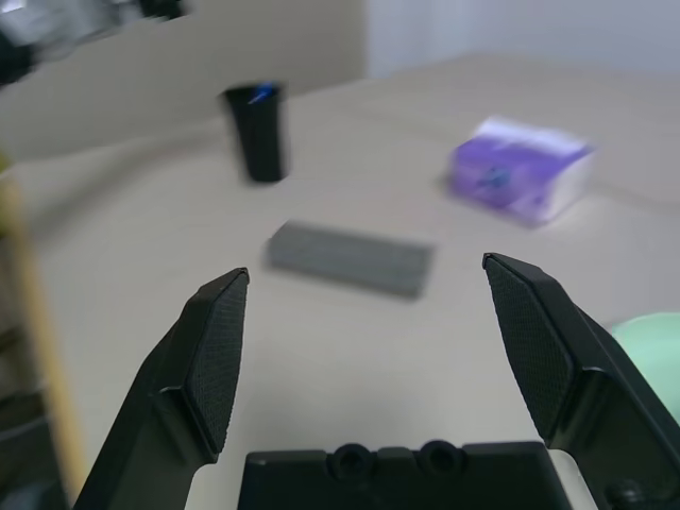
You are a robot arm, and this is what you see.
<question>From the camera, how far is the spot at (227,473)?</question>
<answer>25.6 cm</answer>
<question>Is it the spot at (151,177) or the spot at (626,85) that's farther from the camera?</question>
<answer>the spot at (626,85)</answer>
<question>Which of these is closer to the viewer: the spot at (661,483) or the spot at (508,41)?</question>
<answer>the spot at (661,483)</answer>
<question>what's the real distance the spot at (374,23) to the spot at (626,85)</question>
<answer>75.6 cm</answer>
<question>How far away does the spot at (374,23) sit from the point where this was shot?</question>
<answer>131.5 cm</answer>
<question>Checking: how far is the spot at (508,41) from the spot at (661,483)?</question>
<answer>130.9 cm</answer>
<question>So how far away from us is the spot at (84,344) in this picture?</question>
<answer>35.2 cm</answer>
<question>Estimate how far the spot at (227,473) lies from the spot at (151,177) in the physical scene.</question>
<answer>49.0 cm</answer>
